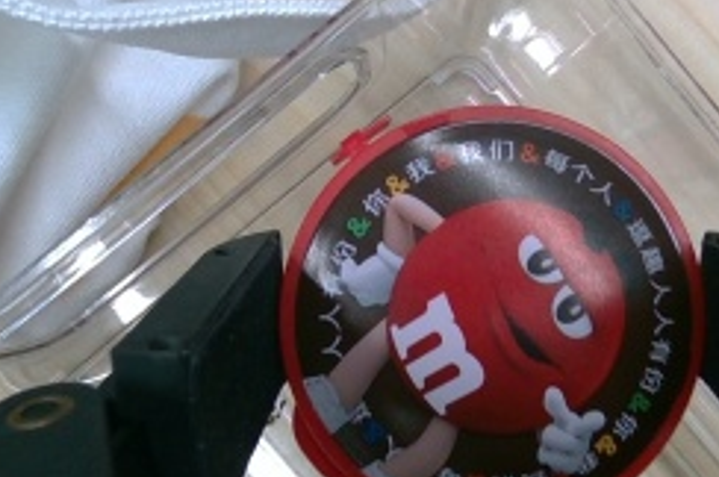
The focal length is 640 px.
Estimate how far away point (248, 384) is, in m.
0.08
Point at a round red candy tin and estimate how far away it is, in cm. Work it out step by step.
Location: (490, 325)
Edge pixels: (284, 319), (699, 319)
Size in pixels = 699 − 284 = 415 px
Actual size ≈ 5.1 cm
Depth = focal length × actual size / size in pixels = 640 × 5.1 / 415 = 7.9 cm
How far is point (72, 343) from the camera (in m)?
0.17
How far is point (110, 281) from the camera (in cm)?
16.5
